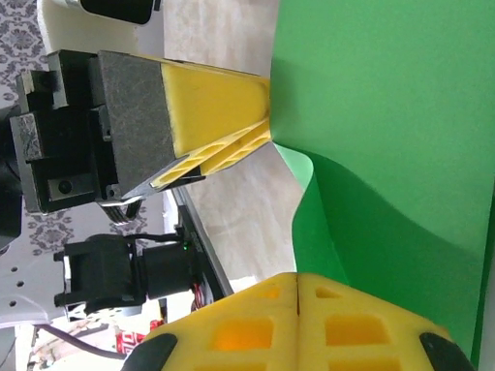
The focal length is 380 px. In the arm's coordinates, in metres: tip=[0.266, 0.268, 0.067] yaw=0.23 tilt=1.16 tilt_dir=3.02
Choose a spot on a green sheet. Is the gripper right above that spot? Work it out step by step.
Green sheet: at (397, 10)
Where the gripper would land: (439, 258)
Gap right in the picture: about -0.020 m
Gap up in the picture: about 0.076 m
Picture right, in the arm's axes = (cos(yaw), sin(yaw)) = (cos(0.23), sin(0.23)) = (0.974, 0.228)
Picture up, in the arm's axes = (-sin(yaw), cos(yaw)) = (-0.228, 0.974)
Move = gap right * picture right + gap up * picture up = -0.020 * (0.974, 0.228) + 0.076 * (-0.228, 0.974) = (-0.037, 0.069) m
New position = tip + move = (0.266, 0.268) + (-0.037, 0.069) = (0.229, 0.337) m
Length of the move = sqrt((-0.037)^2 + 0.069^2) = 0.078 m
Lined up (within 0.02 m)? 0.078 >= 0.02, so no
